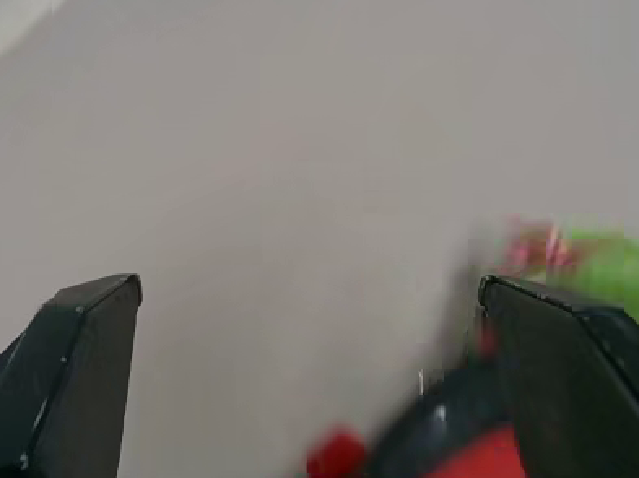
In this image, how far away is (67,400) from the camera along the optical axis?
65mm

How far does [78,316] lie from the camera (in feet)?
0.244

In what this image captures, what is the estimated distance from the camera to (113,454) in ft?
0.259

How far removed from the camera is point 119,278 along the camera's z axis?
0.097m

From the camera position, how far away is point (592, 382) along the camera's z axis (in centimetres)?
7.5

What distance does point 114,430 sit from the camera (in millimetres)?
81

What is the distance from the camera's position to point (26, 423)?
6.0 cm

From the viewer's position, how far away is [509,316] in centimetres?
10.0

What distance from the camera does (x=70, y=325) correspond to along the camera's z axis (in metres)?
0.072
